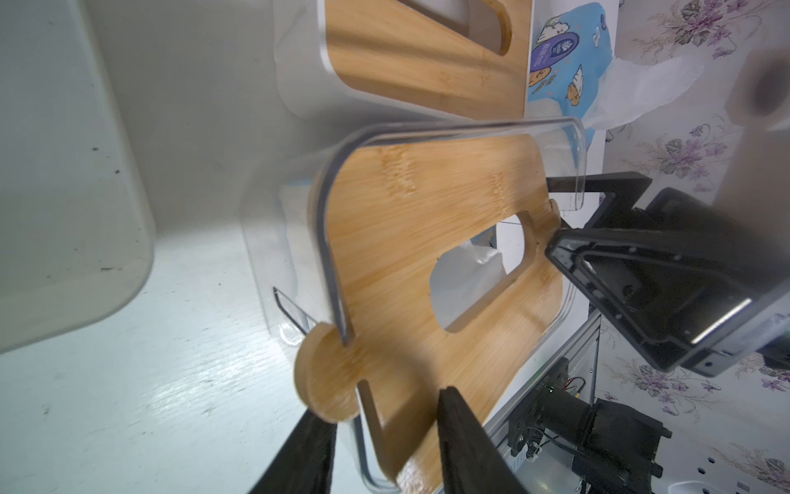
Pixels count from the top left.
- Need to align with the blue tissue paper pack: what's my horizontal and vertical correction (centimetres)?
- right 17.6 cm and up 12.7 cm
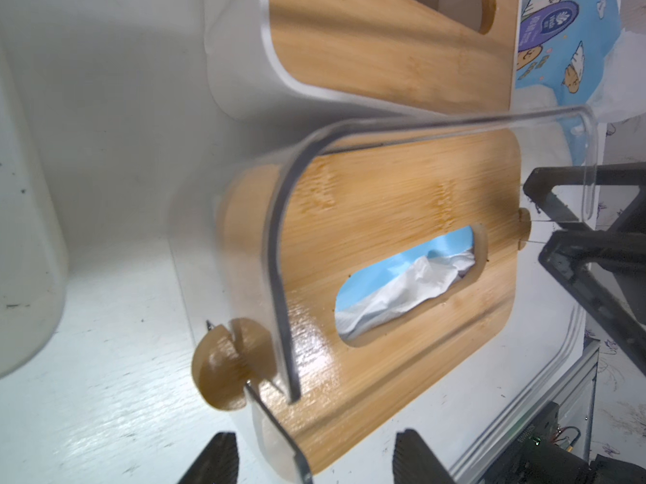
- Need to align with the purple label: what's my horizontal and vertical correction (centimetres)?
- right 18.8 cm and up 13.4 cm
